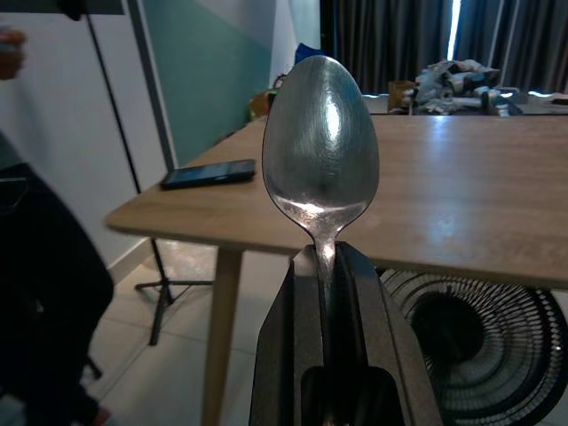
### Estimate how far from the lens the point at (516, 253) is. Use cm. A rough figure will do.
34 centimeters

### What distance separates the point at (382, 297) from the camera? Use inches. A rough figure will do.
3 inches

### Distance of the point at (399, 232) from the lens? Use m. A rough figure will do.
0.38 meters

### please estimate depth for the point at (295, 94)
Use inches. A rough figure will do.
5 inches

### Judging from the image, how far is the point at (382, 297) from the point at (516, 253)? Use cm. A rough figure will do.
32 centimeters

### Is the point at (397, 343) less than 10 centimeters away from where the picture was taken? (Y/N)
Y

